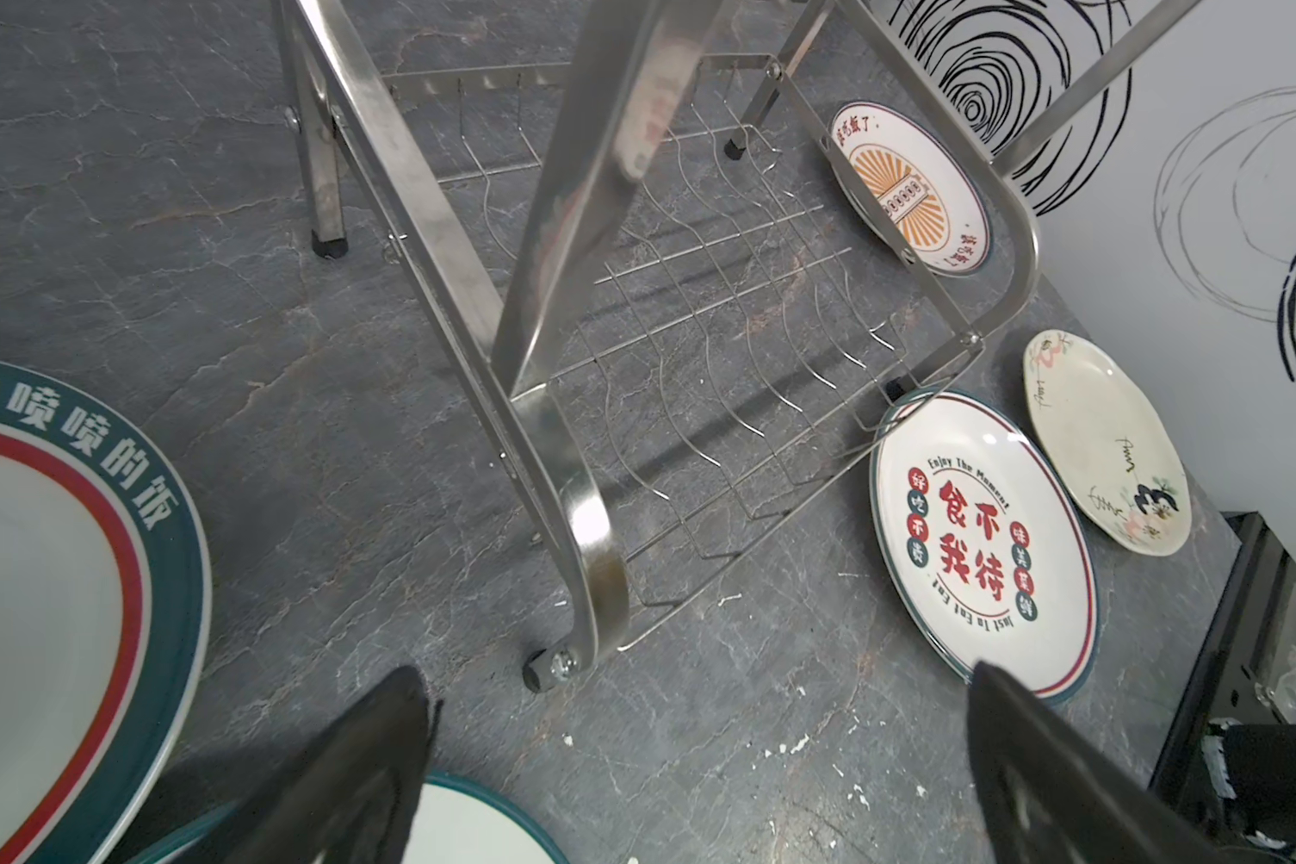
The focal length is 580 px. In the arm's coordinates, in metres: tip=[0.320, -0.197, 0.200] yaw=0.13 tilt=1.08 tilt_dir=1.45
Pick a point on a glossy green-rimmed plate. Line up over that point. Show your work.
Glossy green-rimmed plate: pixel (44, 549)
Where the gripper would land: (502, 730)
Offset right in the picture ≈ -0.166 m
Offset up in the picture ≈ 0.051 m
Picture right, in the arm's axes = (cos(yaw), sin(yaw)) = (cos(0.13), sin(0.13)) = (0.992, 0.130)
Picture up, in the arm's axes = (-sin(yaw), cos(yaw)) = (-0.130, 0.992)
Move = offset right × picture right + offset up × picture up = -0.166 × (0.992, 0.130) + 0.051 × (-0.130, 0.992) = (-0.171, 0.029) m
Target = tip + move = (0.320, -0.197) + (-0.171, 0.029) = (0.149, -0.168) m
Length of the move = √((-0.171)² + 0.029²) = 0.173 m
Lined up already (within 0.02 m)? 0.173 ≥ 0.02, so no
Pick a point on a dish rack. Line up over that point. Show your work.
Dish rack: pixel (698, 347)
Where the gripper would land: (502, 730)
Offset right in the picture ≈ 0.092 m
Offset up in the picture ≈ 0.203 m
Picture right, in the arm's axes = (cos(yaw), sin(yaw)) = (cos(0.13), sin(0.13)) = (0.992, 0.130)
Picture up, in the arm's axes = (-sin(yaw), cos(yaw)) = (-0.130, 0.992)
Move = offset right × picture right + offset up × picture up = 0.092 × (0.992, 0.130) + 0.203 × (-0.130, 0.992) = (0.065, 0.213) m
Target = tip + move = (0.320, -0.197) + (0.065, 0.213) = (0.385, 0.016) m
Length of the move = √(0.065² + 0.213²) = 0.223 m
Lined up already (within 0.02 m)? 0.223 ≥ 0.02, so no
